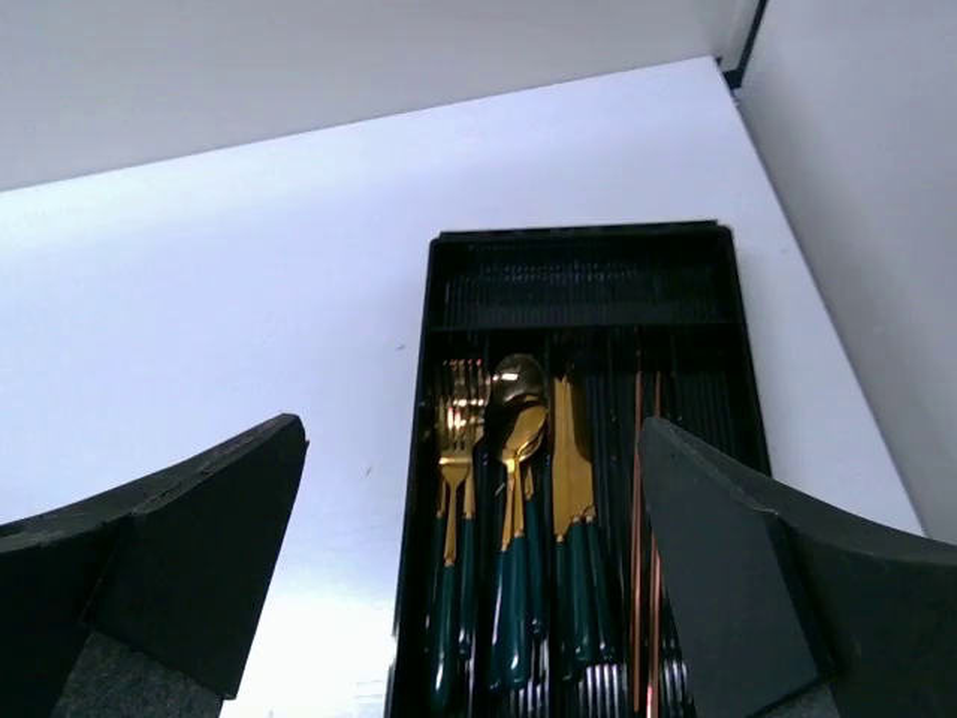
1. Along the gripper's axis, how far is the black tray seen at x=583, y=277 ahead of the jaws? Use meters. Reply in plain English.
Moving straight along its axis, the tool tip reaches the level of the black tray seen at x=583, y=277 after 0.249 meters.
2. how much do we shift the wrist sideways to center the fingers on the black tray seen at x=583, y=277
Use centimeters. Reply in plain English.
Lining my fingers up with the black tray seen at x=583, y=277 takes a sideways move of 7.3 centimeters right.
